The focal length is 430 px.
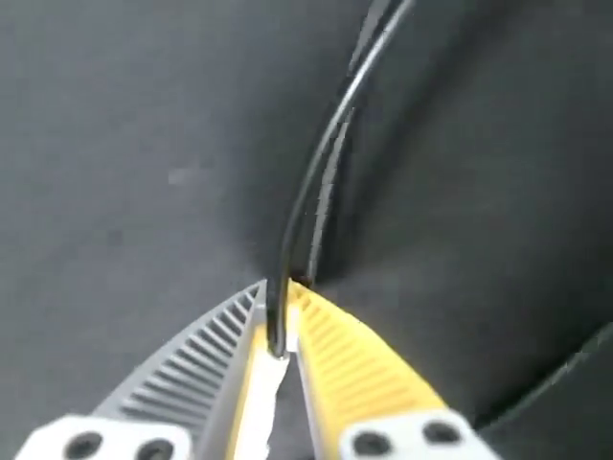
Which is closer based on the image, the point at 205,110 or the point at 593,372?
the point at 205,110

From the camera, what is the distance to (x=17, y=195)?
0.373ft

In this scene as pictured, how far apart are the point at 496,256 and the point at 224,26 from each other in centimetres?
8.7

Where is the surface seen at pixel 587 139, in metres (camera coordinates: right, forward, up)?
(0.068, 0.102, 0.020)

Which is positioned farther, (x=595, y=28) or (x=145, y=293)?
(x=145, y=293)

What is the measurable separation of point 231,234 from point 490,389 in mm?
87

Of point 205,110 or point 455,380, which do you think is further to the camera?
point 455,380

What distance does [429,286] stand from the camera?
11.7cm

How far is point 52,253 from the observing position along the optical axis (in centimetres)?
11.9

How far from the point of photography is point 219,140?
106 millimetres

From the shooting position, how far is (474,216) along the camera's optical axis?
0.109 metres

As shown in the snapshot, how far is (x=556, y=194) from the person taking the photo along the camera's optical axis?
0.106 meters

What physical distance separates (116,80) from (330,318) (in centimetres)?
7.6

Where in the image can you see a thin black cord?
[311, 173]

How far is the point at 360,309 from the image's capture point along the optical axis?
4.72 inches

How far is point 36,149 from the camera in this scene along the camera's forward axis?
0.109 meters

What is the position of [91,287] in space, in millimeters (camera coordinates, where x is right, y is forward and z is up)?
(-57, 122, -17)

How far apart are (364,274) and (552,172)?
5.1 cm
